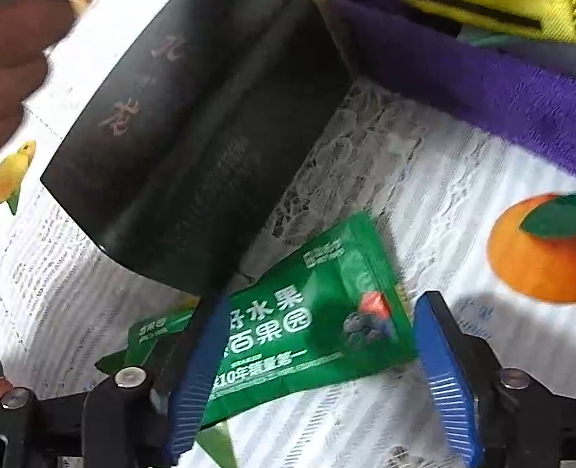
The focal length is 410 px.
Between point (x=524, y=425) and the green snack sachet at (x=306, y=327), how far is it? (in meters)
0.091 meters
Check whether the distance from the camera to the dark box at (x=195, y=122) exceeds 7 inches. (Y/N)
N
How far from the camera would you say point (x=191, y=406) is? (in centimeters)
8.5 centimeters
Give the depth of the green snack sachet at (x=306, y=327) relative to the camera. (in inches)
5.7 inches
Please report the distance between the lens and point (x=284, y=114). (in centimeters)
14.2 centimeters
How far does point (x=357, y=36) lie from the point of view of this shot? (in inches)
5.7 inches
